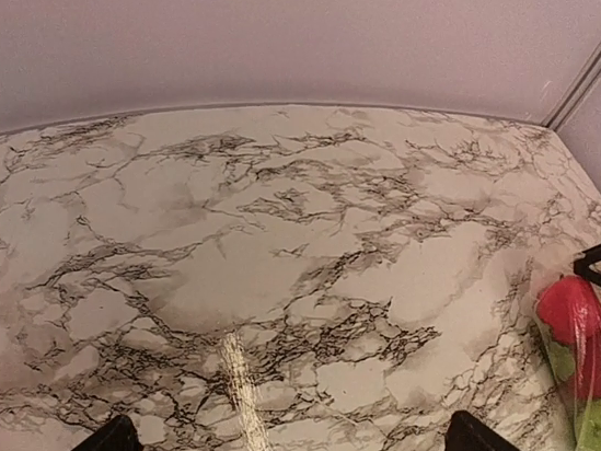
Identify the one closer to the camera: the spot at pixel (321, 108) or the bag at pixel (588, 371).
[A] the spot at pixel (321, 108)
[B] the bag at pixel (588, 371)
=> B
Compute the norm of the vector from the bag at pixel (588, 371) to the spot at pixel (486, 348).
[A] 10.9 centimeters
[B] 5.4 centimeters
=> A
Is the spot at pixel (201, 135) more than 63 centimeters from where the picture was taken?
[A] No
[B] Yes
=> A
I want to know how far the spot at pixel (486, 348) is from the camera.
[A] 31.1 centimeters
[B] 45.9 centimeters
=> A
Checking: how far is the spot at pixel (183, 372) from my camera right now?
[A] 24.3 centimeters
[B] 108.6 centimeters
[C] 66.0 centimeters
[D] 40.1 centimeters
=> A
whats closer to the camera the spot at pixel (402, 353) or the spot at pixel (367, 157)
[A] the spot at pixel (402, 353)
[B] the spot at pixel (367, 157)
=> A
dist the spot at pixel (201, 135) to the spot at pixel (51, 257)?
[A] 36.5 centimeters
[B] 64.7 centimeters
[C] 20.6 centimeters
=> C
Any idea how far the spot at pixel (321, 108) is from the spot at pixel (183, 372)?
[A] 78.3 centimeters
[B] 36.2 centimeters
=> B
